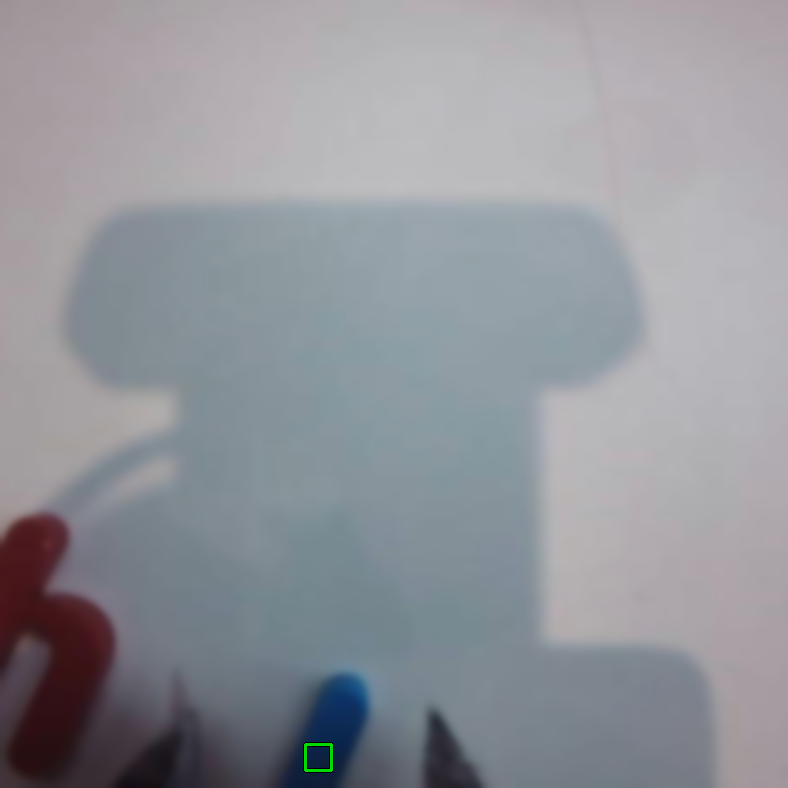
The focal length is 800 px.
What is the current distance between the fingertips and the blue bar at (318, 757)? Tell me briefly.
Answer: The blue bar at (318, 757) sits 1.5 cm from the gripper's fingertips.
